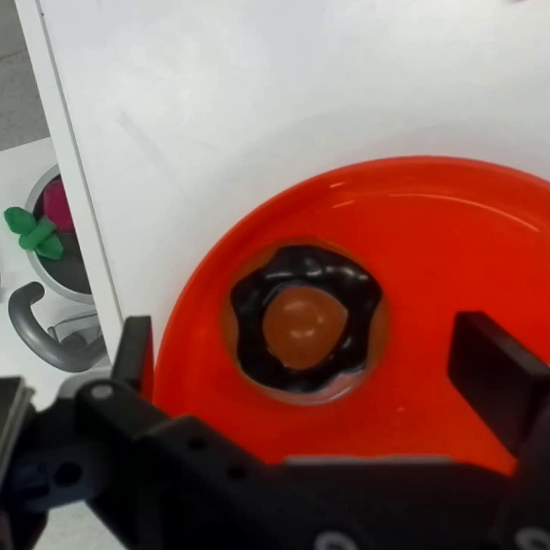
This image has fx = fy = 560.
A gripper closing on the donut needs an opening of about 6 centimeters.
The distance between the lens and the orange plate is 20 centimeters.
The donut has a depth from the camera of 20 centimeters.
